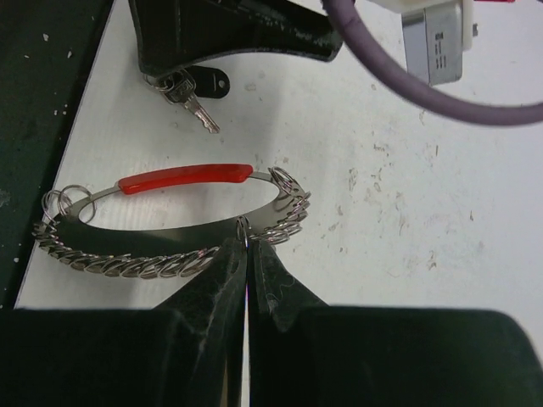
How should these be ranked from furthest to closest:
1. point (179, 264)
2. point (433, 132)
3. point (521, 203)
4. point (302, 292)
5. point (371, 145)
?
1. point (521, 203)
2. point (433, 132)
3. point (371, 145)
4. point (179, 264)
5. point (302, 292)

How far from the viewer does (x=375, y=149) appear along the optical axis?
14.13 inches

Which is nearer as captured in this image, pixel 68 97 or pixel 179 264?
pixel 179 264

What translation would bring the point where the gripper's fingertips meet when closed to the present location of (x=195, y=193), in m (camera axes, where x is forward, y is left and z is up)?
(0.101, 0.042, 0.025)

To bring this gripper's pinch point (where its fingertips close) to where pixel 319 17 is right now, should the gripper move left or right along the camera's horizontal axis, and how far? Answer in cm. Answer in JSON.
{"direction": "right", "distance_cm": 3.2}

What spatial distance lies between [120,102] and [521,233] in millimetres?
519

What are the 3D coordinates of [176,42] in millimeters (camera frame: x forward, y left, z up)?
(194, 51, 86)

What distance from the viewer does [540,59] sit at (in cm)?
60.3

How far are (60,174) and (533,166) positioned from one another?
1.988 feet

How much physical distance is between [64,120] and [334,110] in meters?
0.22

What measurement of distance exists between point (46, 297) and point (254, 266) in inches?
5.91

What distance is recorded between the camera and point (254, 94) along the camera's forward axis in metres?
0.29

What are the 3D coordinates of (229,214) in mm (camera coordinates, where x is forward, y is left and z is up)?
(263, 30, -8)

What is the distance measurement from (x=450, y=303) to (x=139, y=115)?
35.9cm

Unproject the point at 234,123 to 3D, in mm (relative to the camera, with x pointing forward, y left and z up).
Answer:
(274, 28, 60)

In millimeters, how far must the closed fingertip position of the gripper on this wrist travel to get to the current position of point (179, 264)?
44

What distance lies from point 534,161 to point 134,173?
0.57 metres

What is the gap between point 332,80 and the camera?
337mm

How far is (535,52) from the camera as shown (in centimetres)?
59.9

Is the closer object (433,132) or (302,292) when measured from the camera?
(302,292)

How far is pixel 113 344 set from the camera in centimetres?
3.2

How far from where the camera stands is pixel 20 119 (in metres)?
0.20

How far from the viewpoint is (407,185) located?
379 mm

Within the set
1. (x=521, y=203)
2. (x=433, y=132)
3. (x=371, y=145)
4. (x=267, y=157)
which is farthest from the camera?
(x=521, y=203)

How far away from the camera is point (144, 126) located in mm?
236

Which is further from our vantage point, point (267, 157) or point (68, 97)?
point (267, 157)

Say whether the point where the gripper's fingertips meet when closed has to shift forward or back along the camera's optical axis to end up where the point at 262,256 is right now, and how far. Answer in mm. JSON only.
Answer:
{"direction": "back", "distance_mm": 32}
